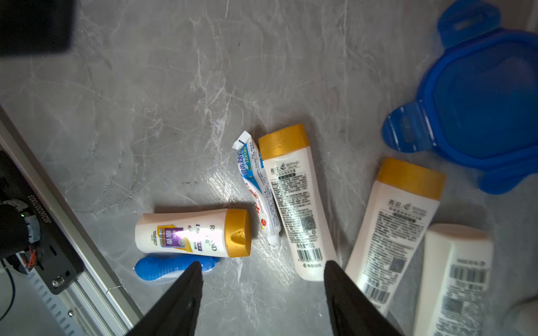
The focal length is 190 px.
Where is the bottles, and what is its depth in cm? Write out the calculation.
Position in the image: (294, 203)
Endpoints: (280, 129), (317, 281)
Size in the image = √((317 - 280)² + (281 - 129)²) = 156 px
Physical size ≈ 11.8 cm
Depth = focal length · physical size / size in the image = 190 · 11.8 / 156 = 14.4 cm
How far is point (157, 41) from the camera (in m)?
0.19
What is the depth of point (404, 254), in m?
0.14
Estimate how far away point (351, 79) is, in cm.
15.2
